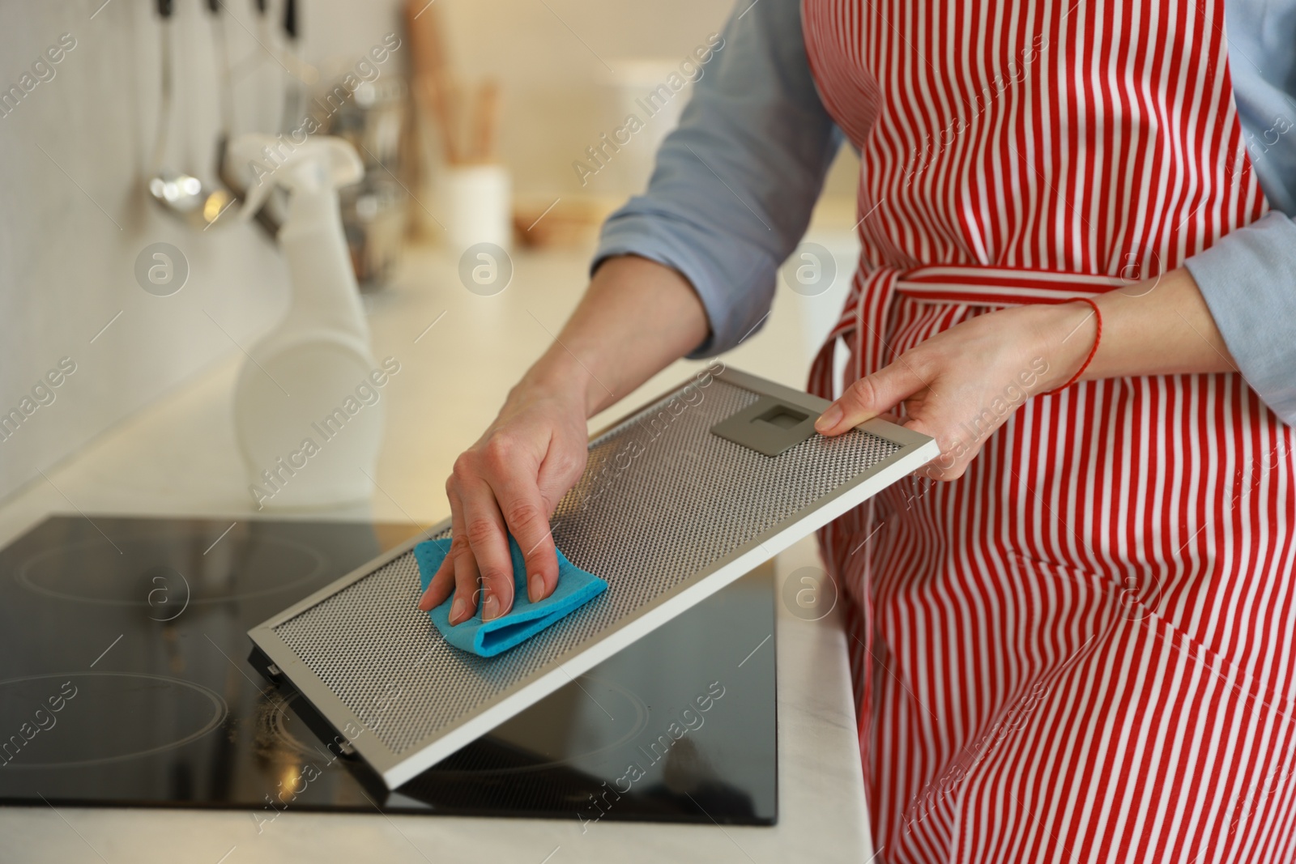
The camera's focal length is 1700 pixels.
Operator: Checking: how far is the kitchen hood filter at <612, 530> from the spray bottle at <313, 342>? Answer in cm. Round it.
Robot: About 45 centimetres.
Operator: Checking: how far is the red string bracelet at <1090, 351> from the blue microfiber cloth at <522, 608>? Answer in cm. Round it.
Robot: About 35 centimetres.
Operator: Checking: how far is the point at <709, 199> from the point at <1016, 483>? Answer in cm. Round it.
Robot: About 30 centimetres.
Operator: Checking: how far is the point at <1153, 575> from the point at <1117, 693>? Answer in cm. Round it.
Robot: About 8 centimetres.
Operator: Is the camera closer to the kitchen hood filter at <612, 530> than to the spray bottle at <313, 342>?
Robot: Yes
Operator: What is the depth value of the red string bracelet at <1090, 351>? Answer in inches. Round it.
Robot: I'd estimate 37 inches.
